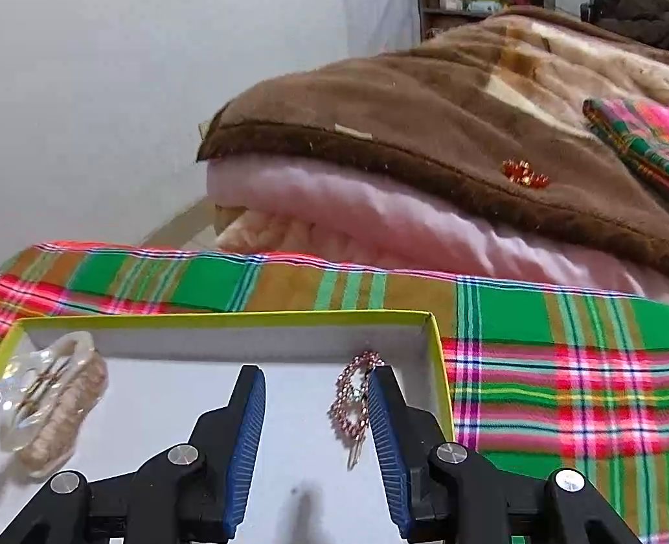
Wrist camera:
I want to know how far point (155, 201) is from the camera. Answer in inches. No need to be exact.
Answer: 41 in.
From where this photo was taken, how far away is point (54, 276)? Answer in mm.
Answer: 298 mm.
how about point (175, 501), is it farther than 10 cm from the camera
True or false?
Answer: False.
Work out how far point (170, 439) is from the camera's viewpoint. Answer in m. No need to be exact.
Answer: 0.18 m.
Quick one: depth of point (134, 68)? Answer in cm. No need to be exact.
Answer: 84 cm.
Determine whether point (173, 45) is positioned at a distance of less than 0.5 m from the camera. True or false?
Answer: False.
